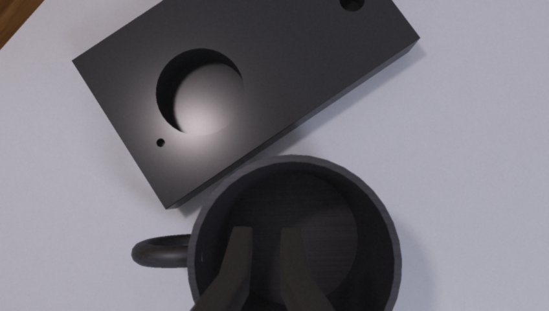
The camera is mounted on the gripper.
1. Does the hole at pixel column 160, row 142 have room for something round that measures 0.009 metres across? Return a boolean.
False
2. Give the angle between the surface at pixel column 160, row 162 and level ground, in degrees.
~0°.
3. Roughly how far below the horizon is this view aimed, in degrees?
~84°.
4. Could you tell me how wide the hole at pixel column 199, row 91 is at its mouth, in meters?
~0.053 metres.
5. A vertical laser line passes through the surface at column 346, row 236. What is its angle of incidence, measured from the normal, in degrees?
~0°.
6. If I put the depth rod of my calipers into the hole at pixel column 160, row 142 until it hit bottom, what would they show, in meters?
~0.007 metres.
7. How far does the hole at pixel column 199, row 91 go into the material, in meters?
~0.023 metres.
